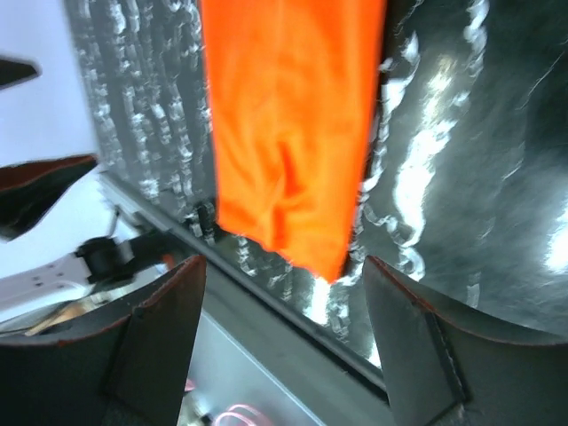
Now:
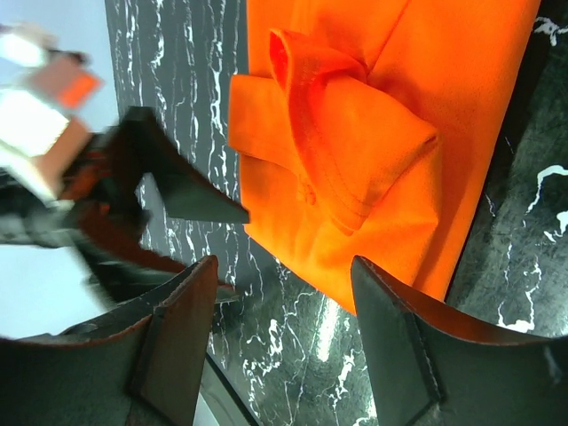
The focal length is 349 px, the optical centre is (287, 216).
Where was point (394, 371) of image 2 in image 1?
on the gripper
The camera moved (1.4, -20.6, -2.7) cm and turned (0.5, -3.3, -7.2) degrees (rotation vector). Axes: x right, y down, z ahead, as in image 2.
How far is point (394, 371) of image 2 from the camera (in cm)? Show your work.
Same point in image 1: it moves with the camera, so can't triangulate
Estimated depth ≈ 9.2 cm
